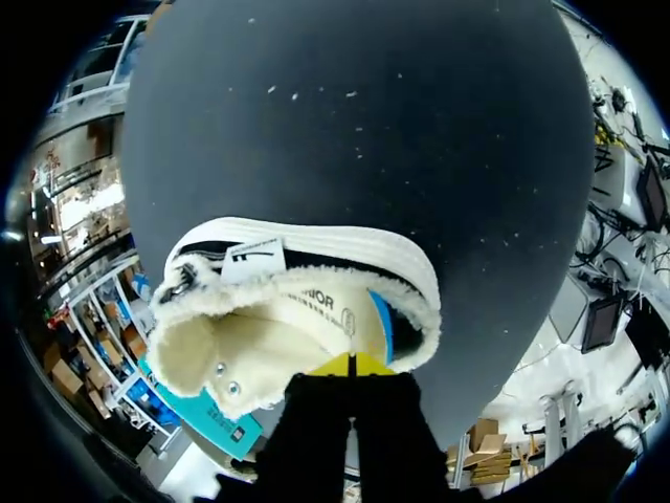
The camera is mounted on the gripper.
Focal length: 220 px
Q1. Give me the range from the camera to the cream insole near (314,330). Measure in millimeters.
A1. 139

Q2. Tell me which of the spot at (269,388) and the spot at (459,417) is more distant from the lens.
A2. spot at (459,417)

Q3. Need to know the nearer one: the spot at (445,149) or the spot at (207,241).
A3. spot at (445,149)

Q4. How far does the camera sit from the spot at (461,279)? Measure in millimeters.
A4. 125

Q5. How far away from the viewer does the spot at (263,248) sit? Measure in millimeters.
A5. 113

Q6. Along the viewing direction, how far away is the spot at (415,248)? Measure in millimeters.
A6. 121

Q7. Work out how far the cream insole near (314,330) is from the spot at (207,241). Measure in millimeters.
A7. 106

